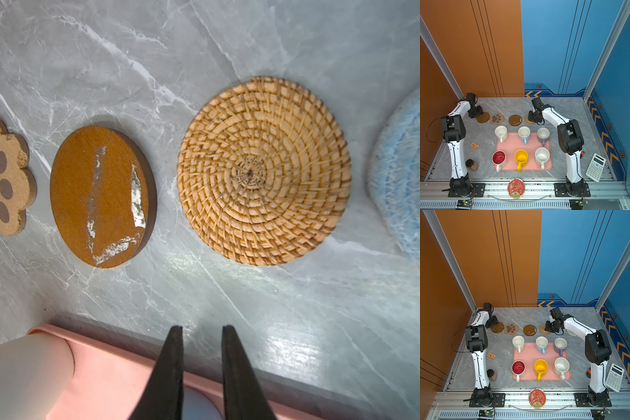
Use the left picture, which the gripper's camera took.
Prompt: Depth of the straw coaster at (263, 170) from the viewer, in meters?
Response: Roughly 0.144 meters.

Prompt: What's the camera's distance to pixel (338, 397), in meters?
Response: Depth: 0.149 meters.

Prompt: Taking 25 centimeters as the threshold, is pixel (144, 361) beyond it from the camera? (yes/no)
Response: no

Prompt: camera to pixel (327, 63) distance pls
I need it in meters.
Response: 0.129 meters from the camera.

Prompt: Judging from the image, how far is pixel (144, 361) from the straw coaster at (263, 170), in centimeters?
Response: It comes to 16.9 centimeters.

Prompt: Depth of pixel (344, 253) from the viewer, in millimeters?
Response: The camera is 137 millimeters from pixel (344, 253).

